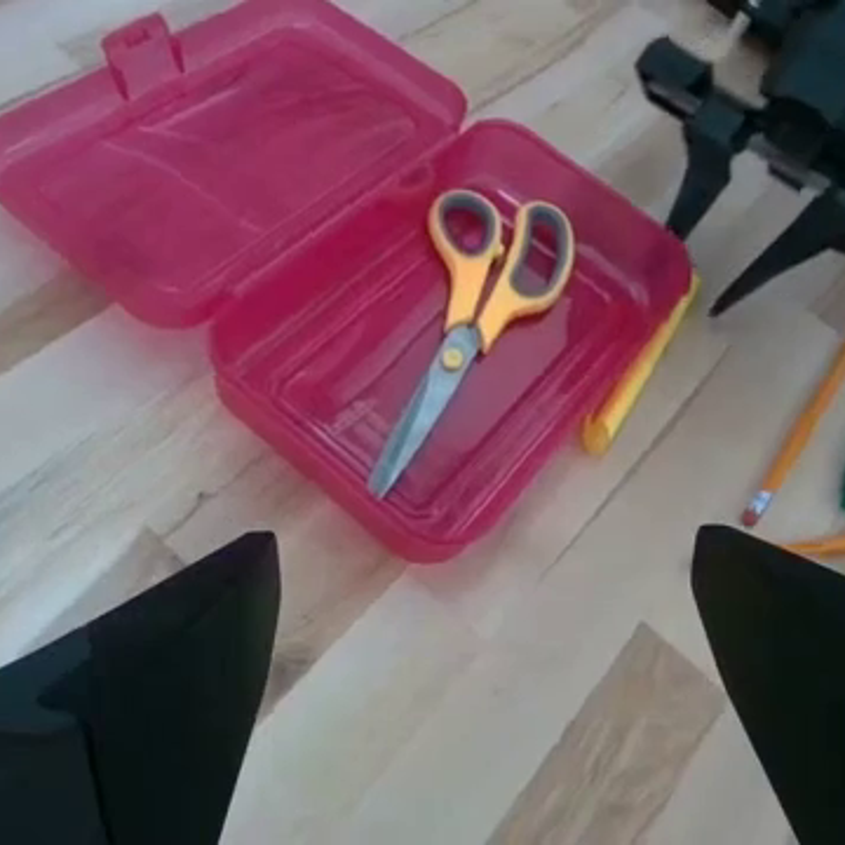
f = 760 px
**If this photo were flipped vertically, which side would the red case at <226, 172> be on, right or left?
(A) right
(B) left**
(B) left

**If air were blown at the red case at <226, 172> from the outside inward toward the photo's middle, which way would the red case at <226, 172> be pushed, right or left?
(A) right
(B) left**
(A) right

